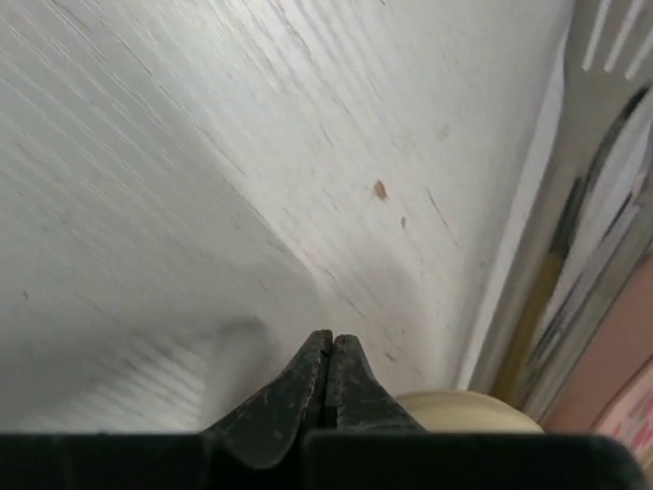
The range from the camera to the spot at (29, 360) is 11.5 cm.
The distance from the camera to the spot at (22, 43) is 9.6 cm.
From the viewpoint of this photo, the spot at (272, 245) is 14.4 cm away.
